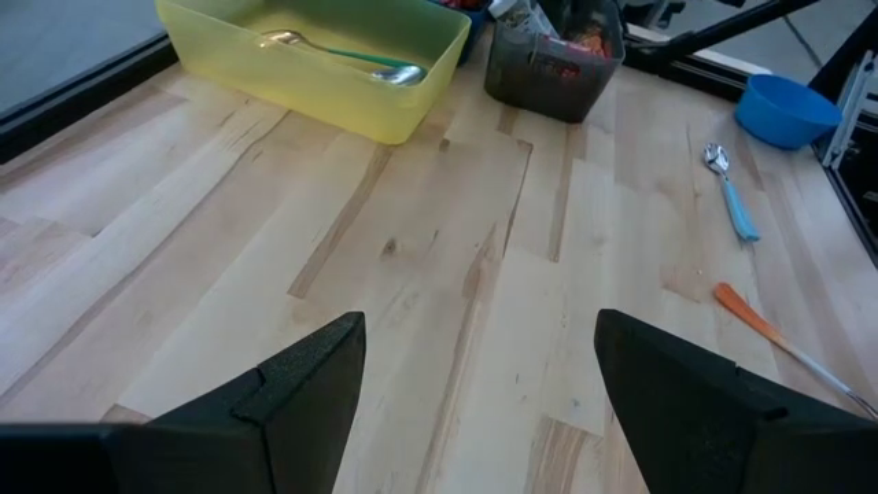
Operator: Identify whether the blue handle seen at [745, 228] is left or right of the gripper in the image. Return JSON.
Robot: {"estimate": "right"}
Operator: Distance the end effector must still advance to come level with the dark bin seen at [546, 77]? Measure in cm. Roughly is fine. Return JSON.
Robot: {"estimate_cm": 41}
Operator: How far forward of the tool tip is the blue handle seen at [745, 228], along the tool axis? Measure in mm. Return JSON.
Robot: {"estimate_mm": 309}
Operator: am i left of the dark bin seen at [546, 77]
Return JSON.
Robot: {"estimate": true}
